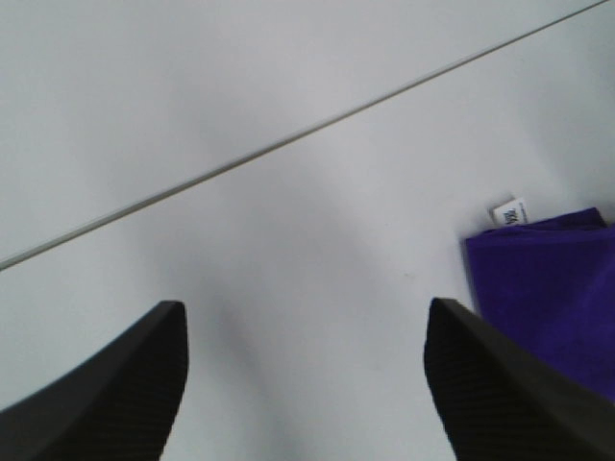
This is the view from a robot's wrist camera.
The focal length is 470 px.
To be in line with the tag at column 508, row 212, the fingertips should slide 15.8 centimeters right.
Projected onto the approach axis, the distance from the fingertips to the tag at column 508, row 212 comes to 23.4 centimeters.
